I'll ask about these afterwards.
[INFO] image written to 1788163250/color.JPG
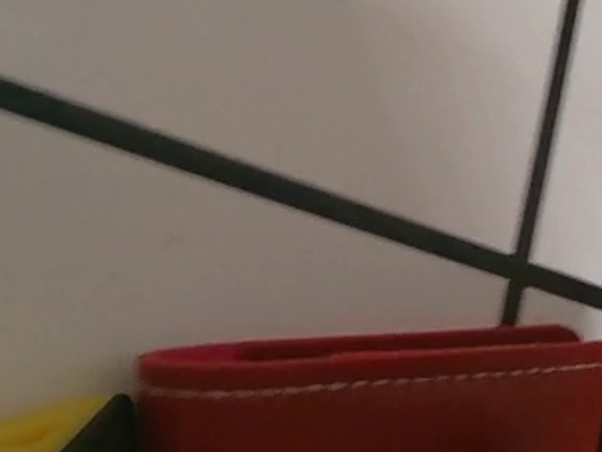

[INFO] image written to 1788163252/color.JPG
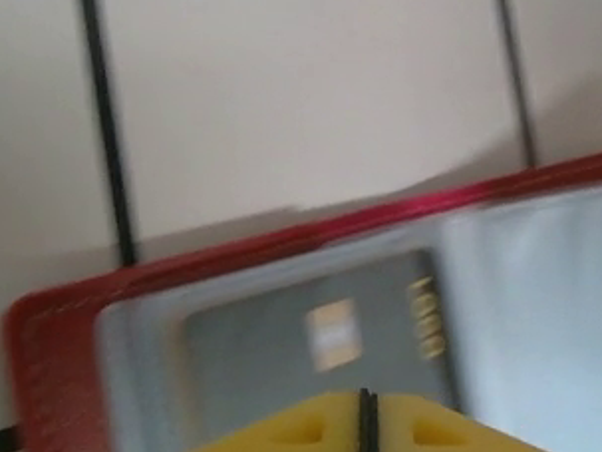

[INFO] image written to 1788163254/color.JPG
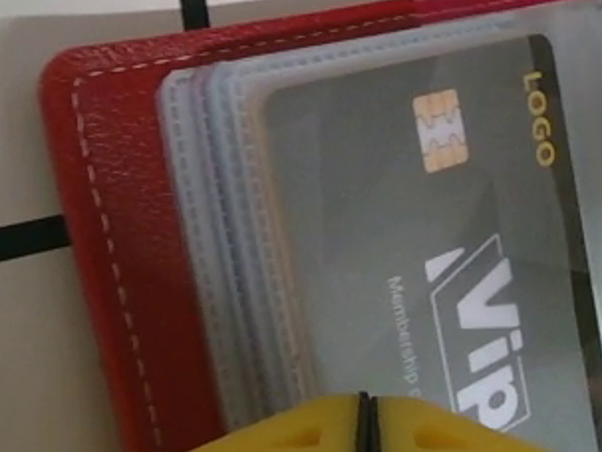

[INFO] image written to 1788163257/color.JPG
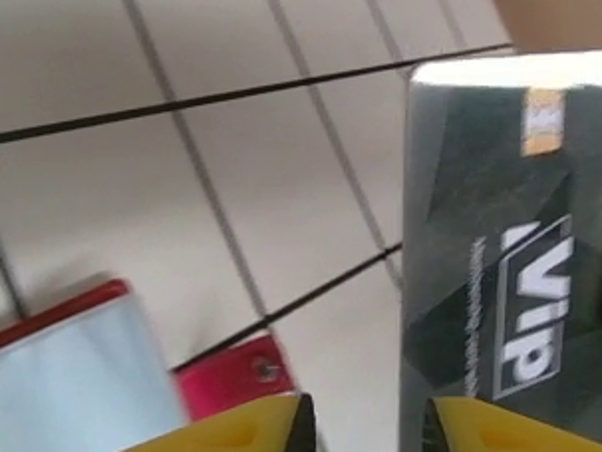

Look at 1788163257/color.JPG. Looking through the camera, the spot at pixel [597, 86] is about 12.5cm away.
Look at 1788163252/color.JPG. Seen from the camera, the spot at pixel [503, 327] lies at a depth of 16.4cm.
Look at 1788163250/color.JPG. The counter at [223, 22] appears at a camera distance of 10.5cm.
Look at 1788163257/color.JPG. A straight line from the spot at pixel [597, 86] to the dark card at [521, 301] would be 3.8cm long.
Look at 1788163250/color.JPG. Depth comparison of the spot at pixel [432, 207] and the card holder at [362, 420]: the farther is the spot at pixel [432, 207].
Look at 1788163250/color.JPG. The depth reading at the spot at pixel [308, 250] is 11.0cm.
